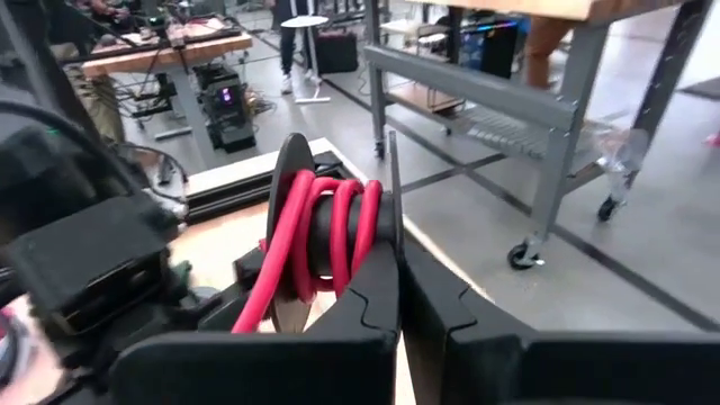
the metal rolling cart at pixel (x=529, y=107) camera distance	121.7 centimeters
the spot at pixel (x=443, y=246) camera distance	166.1 centimeters
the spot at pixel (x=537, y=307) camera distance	133.7 centimeters
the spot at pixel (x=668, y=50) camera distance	131.8 centimeters
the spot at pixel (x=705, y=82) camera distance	291.3 centimeters
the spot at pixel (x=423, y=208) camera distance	192.7 centimeters
